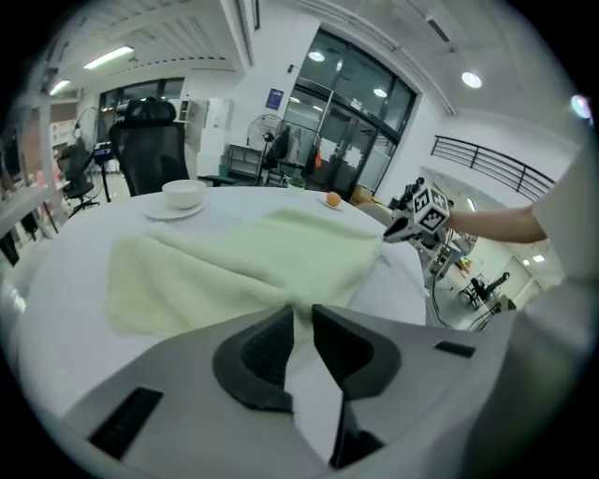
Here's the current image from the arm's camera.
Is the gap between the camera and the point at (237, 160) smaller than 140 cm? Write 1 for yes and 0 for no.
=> 0
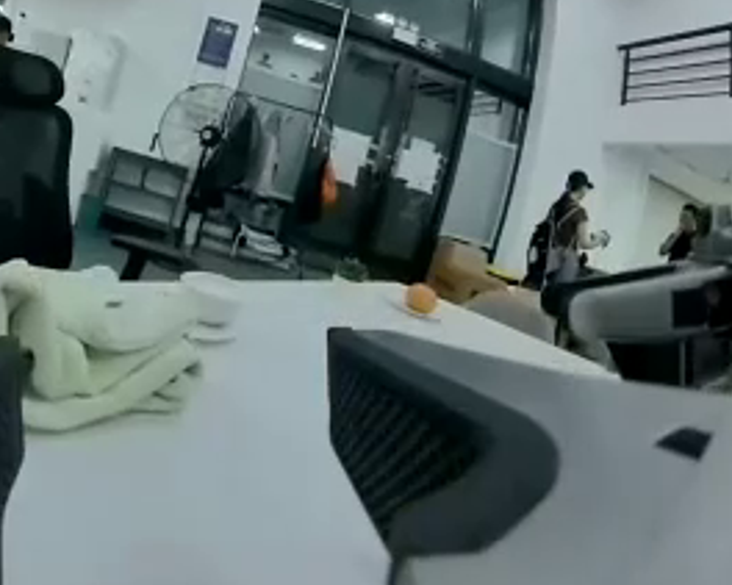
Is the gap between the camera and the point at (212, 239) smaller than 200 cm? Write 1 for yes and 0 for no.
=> 0
